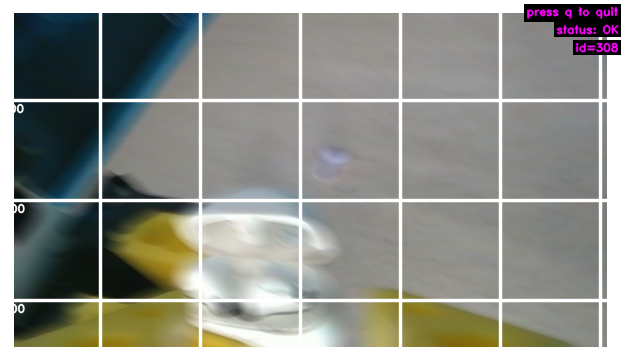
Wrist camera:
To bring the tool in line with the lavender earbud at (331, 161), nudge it right.
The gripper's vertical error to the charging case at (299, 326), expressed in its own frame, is 11 millimetres down.
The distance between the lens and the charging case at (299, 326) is 102 millimetres.
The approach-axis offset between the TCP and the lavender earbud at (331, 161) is 284 millimetres.
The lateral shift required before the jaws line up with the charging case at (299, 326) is 5 millimetres right.
